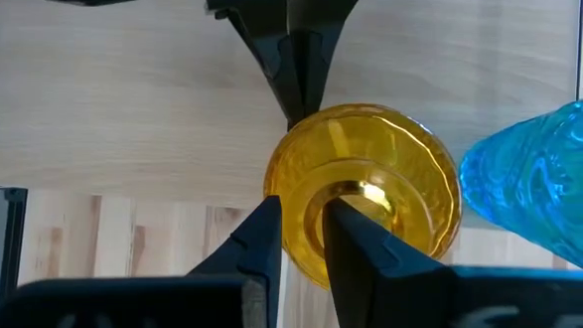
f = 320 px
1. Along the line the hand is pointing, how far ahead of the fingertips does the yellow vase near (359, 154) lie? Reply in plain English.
0.8 cm along the approach axis.
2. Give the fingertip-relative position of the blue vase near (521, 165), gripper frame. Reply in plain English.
Approximately 9.5 cm right, 0.4 cm up and 3.0 cm forward.
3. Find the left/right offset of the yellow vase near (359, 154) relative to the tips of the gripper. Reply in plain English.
Best guess: 1.9 cm right.
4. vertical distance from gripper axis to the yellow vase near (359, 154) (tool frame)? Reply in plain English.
1.7 cm up.
